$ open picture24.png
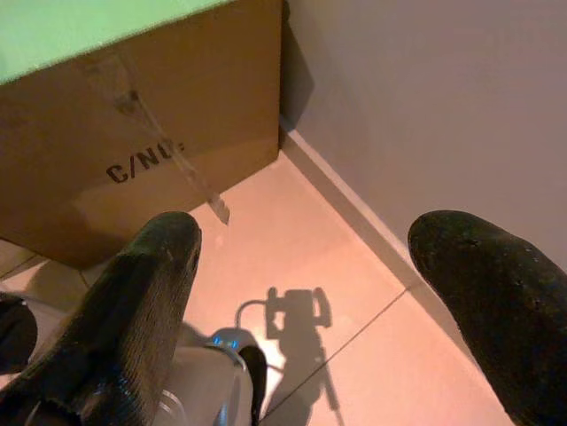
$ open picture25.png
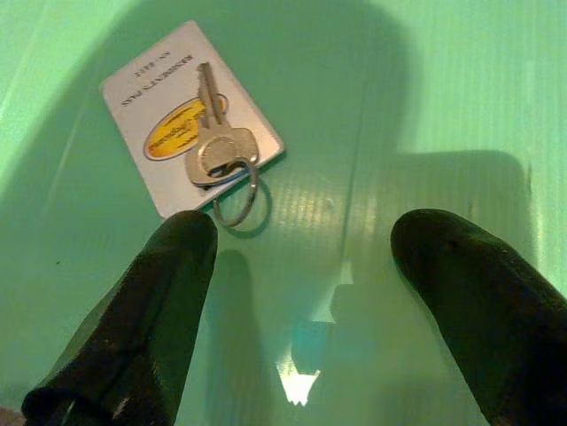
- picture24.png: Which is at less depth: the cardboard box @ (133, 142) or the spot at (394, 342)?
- Looks like the cardboard box @ (133, 142).
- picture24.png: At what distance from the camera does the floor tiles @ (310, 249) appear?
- Roughly 75.0cm.
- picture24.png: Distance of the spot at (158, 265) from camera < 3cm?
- No.
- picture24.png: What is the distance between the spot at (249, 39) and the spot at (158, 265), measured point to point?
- Somewhere around 46.0cm.
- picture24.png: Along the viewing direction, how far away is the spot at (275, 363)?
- It's 67.5cm away.
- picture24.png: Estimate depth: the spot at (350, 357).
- 67.8cm from the camera.
